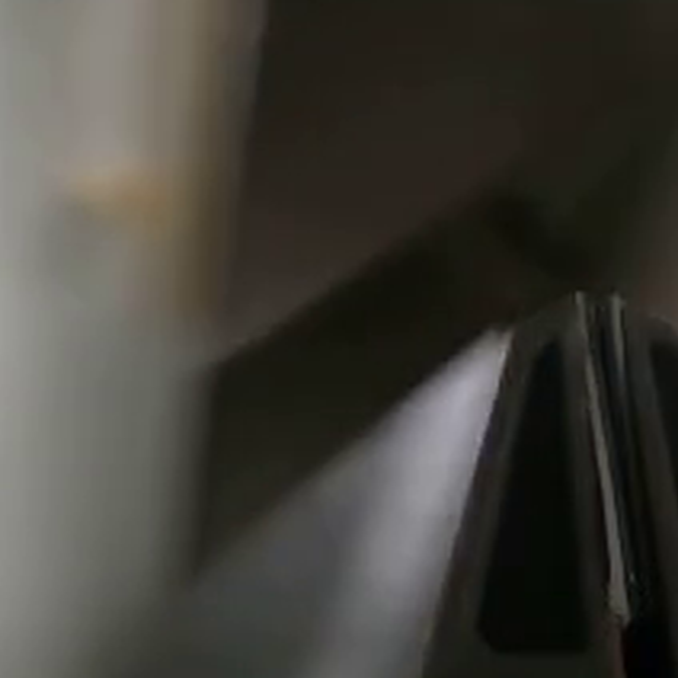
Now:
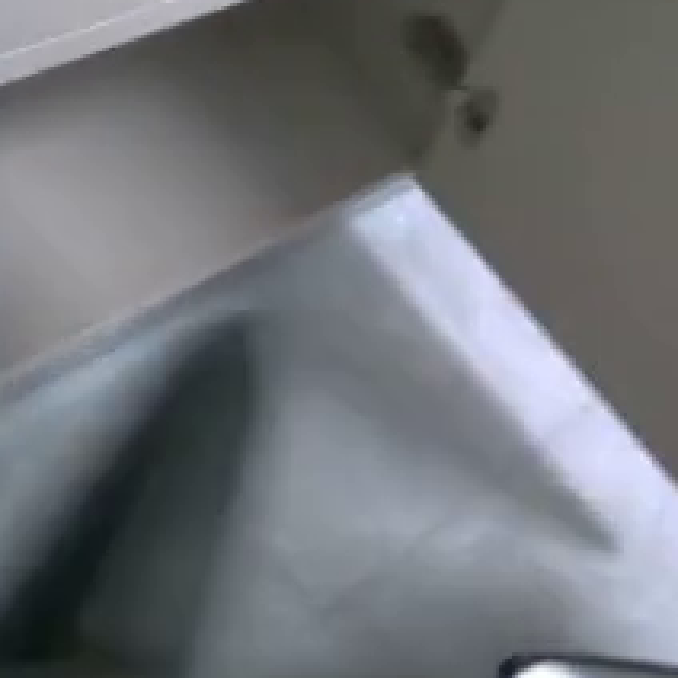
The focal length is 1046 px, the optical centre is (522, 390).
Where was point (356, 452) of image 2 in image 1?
[393, 552]
